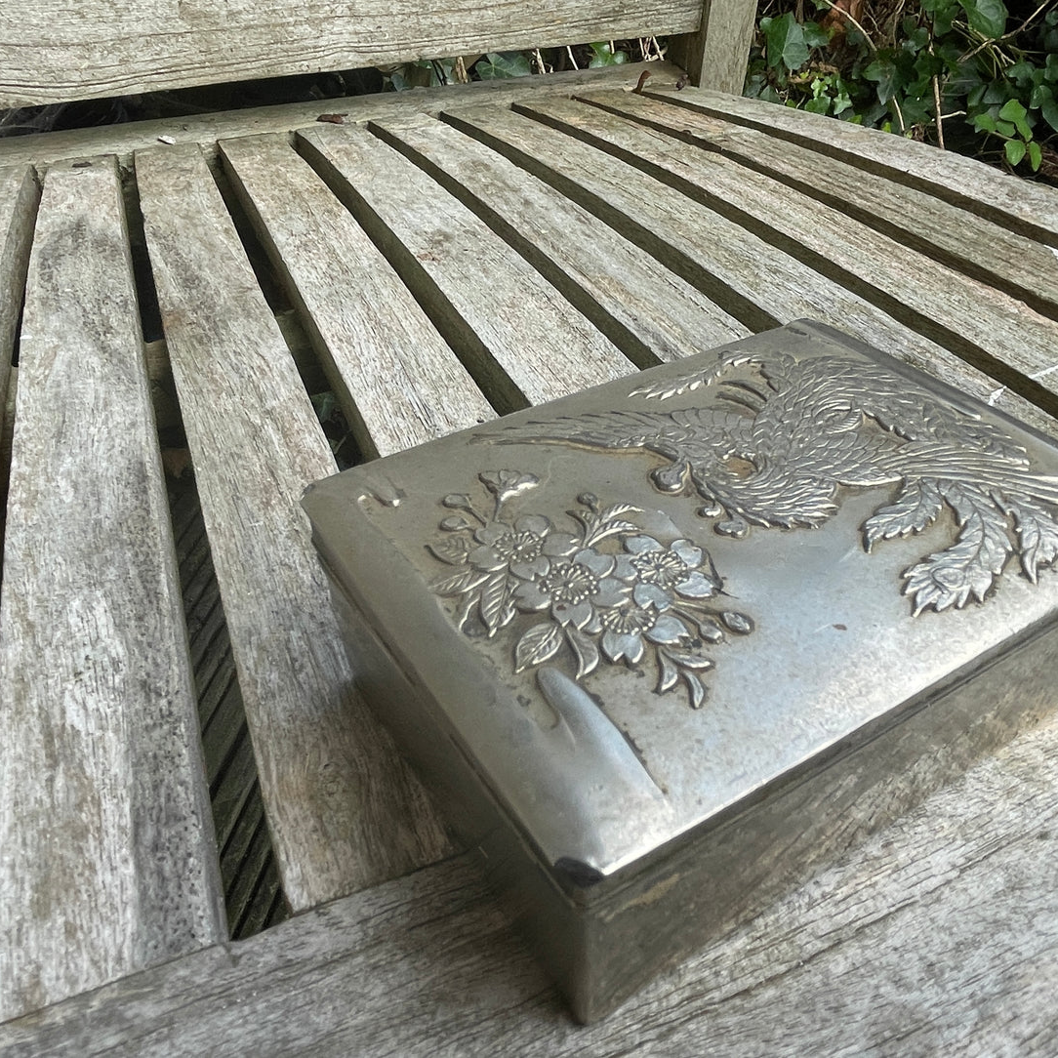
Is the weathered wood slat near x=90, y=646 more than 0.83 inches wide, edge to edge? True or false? true
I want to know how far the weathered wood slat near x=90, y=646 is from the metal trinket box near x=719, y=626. around 7.6 inches
